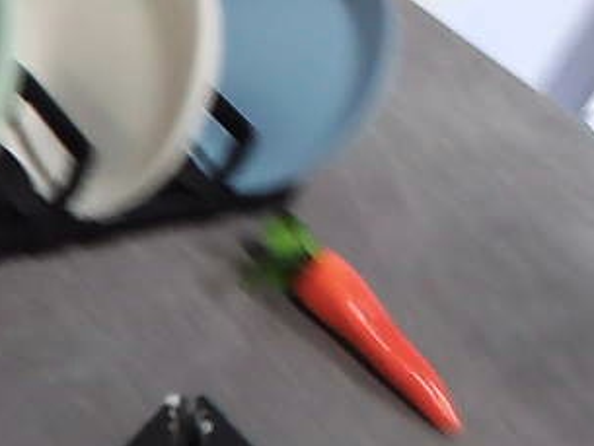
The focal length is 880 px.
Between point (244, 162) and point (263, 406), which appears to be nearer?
point (263, 406)

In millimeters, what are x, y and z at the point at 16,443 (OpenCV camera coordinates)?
(-142, 112, 433)

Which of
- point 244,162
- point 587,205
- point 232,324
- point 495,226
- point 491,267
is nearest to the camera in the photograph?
point 232,324

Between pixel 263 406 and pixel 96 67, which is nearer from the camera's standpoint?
pixel 263 406

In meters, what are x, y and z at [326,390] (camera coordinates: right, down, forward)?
(0.018, 0.104, 0.553)

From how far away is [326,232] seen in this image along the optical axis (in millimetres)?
700

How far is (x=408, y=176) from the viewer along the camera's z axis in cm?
82.4

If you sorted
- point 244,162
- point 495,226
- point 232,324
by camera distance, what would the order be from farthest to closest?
1. point 495,226
2. point 244,162
3. point 232,324

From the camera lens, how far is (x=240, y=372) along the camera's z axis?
0.53 m

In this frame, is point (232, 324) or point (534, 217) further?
point (534, 217)

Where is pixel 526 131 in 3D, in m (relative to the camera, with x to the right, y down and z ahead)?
(0.249, -0.100, 1.016)

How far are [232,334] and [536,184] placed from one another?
46.1cm

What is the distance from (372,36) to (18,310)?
311 mm

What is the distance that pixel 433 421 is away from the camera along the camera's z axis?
565 millimetres

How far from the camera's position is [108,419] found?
467 millimetres

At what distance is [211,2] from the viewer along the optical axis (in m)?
0.49

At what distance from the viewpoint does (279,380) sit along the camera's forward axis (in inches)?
21.36

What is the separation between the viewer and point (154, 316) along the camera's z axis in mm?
544

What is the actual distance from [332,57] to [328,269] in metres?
0.16

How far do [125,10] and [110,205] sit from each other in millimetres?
131

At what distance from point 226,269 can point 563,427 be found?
24.9cm

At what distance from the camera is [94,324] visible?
51.9 cm

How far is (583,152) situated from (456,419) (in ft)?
1.78
